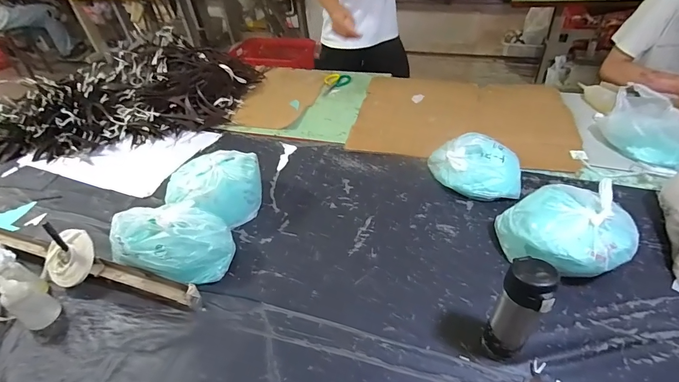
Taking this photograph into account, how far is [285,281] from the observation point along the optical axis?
803 millimetres

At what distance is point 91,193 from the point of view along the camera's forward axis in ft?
3.580

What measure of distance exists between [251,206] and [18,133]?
1039 mm

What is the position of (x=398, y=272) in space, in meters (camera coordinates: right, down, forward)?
(0.130, 0.181, 0.800)

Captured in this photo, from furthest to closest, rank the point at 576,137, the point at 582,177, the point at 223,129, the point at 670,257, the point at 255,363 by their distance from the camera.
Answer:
the point at 223,129 > the point at 576,137 > the point at 582,177 > the point at 670,257 > the point at 255,363

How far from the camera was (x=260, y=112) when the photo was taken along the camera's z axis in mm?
1407

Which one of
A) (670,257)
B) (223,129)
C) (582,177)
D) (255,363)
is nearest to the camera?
(255,363)

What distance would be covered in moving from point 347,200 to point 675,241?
73.0cm

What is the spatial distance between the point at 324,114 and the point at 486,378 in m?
1.025

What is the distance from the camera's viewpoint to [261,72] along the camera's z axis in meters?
1.747

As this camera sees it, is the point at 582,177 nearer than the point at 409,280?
No

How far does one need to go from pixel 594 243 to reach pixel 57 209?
1391 mm

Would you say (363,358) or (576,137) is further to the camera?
(576,137)

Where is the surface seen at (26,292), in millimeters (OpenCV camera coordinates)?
(-632, 205, 730)

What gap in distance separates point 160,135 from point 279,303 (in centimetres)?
89.2

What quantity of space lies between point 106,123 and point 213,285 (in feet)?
2.917

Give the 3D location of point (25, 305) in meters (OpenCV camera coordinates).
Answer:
(-0.641, 0.234, 0.739)

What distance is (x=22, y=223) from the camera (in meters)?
1.053

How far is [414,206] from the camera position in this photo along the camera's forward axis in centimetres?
94.9

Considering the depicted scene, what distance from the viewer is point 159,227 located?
796 mm

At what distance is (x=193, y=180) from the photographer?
902 mm

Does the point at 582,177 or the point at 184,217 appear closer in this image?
the point at 184,217

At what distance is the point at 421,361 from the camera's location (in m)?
0.642
